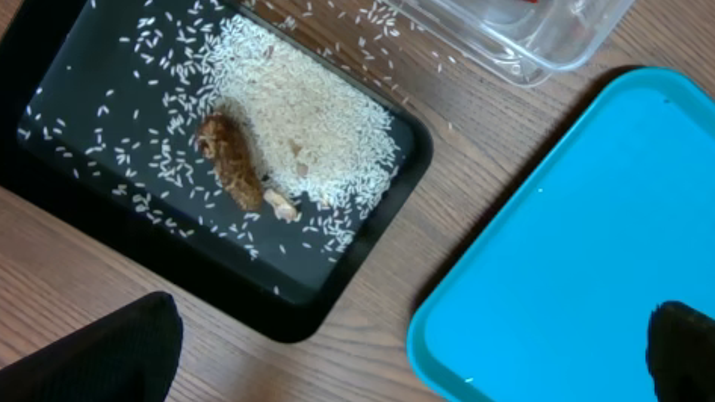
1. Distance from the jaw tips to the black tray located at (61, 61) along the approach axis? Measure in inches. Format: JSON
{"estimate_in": 10.2}
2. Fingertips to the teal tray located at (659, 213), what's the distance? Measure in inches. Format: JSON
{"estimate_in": 13.7}
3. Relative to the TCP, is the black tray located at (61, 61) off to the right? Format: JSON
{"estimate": false}
